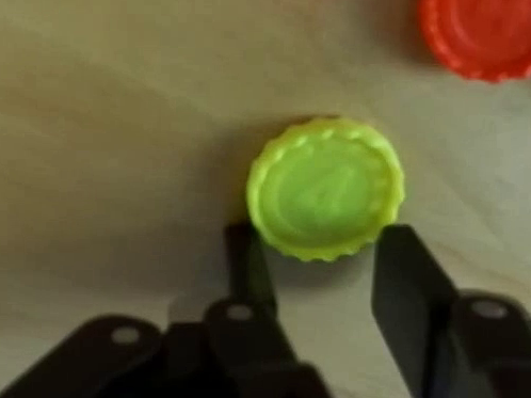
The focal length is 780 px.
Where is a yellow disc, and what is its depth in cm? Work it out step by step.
Location: (325, 187)
Edges: (245, 189), (404, 189)
Size in pixels = 404 − 245 = 159 px
Actual size ≈ 3.3 cm
Depth = focal length × actual size / size in pixels = 780 × 3.3 / 159 = 16.2 cm
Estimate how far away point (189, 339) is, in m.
0.128
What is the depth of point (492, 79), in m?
0.147
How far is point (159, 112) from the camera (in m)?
0.153
